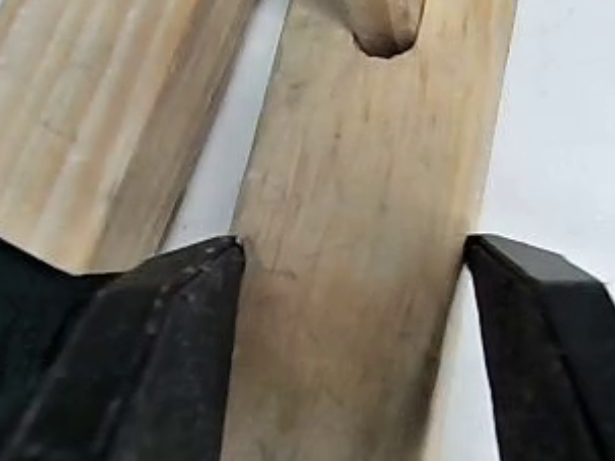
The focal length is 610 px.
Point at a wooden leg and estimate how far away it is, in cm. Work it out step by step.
Pixel: (366, 169)
Edges: (244, 184), (467, 228)
Apparent size = √((467 - 244)² + (228 - 184)²) = 227 px
Actual size ≈ 3.8 cm
Depth = focal length · actual size / apparent size = 610 · 3.8 / 227 = 10.2 cm
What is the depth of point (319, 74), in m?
0.106
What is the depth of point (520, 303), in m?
0.075
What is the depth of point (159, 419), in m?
0.064
